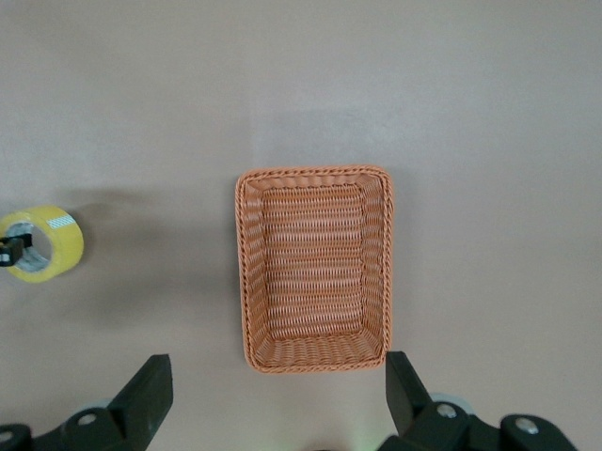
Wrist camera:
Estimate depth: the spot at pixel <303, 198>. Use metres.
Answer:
~0.622m
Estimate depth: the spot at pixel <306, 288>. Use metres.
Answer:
~0.648m
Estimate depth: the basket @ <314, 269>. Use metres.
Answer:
~0.642m
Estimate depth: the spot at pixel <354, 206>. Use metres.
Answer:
~0.625m
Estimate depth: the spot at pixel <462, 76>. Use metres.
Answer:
~0.595m
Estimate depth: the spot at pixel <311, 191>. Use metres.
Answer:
~0.620m
